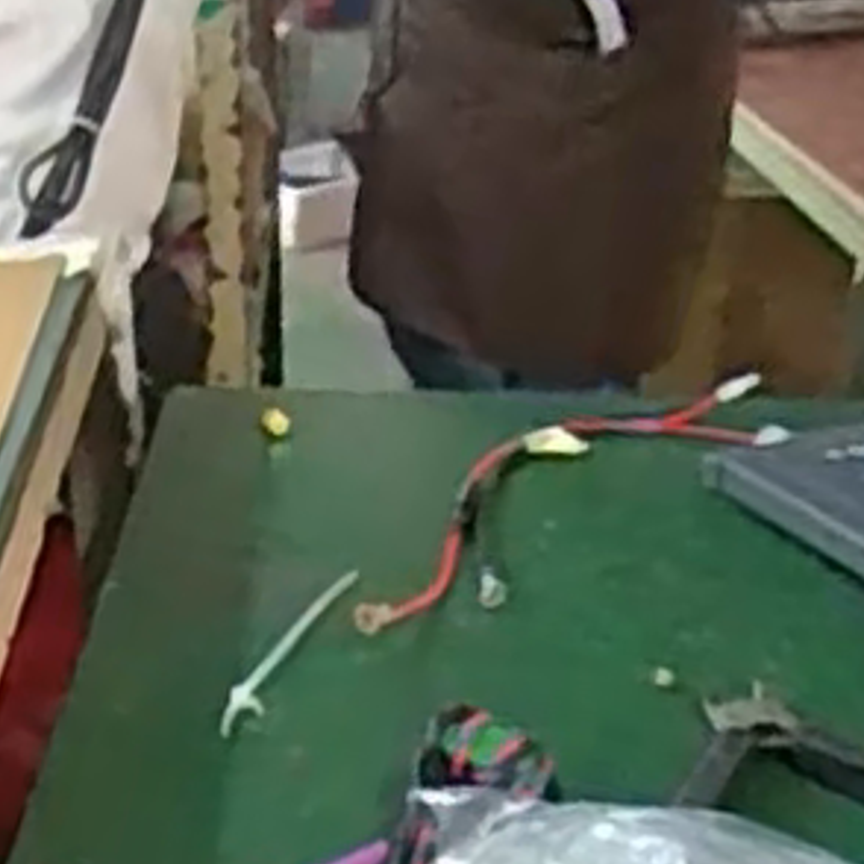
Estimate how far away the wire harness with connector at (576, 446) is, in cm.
83.7
